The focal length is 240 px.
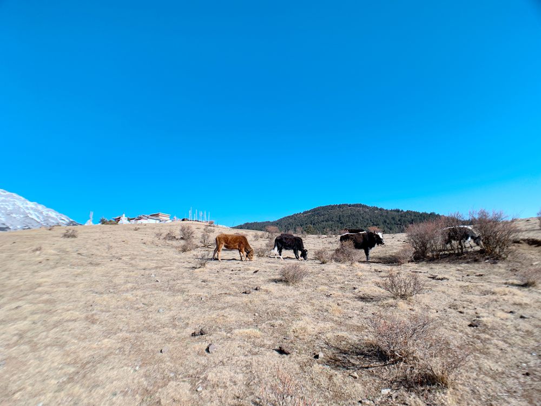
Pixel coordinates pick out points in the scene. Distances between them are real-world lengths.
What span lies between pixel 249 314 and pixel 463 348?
377cm

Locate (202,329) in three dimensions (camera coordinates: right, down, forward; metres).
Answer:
(-1.25, 2.30, 4.30)

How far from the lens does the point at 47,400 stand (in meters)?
2.58

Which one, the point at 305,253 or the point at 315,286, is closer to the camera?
the point at 315,286

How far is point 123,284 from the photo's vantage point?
23.3 feet

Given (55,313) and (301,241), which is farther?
(301,241)

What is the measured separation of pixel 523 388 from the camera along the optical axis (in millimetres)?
2809

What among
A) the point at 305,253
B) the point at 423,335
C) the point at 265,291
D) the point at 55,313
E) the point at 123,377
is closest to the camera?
the point at 123,377

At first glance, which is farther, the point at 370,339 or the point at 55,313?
the point at 55,313

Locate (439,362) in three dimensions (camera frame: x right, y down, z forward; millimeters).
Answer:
(2300, 2175, 3215)

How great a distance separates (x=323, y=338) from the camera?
4.07 m

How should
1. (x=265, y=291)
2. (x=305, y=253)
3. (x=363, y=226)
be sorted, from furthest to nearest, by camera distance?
1. (x=363, y=226)
2. (x=305, y=253)
3. (x=265, y=291)

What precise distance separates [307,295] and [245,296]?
1.70 meters

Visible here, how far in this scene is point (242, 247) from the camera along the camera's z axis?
12.7 metres

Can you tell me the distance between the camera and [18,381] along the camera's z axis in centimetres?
286

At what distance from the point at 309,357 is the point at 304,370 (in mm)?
333

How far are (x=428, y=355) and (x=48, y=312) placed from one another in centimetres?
688

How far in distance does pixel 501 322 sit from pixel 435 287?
2.61 metres

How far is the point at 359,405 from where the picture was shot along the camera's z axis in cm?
258

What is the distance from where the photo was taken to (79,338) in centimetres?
392

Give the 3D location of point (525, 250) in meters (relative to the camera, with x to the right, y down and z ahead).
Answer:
(11.07, 2.08, 10.25)

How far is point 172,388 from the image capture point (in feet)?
9.31

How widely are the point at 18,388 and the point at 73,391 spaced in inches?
25.9
